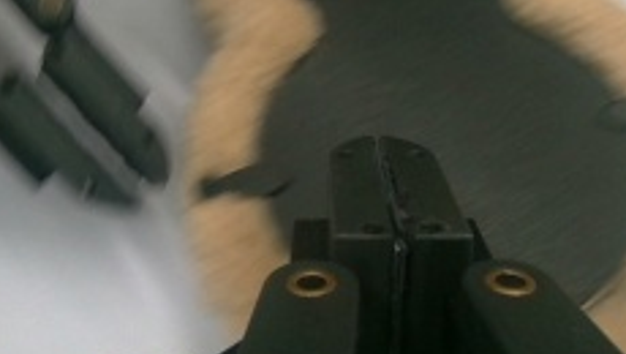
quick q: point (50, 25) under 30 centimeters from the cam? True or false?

True.

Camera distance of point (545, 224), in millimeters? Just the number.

128

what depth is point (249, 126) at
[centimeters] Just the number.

13.3

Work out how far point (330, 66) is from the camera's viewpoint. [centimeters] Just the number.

15.4

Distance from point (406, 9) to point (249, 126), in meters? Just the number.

0.063

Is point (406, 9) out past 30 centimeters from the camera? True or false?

False.

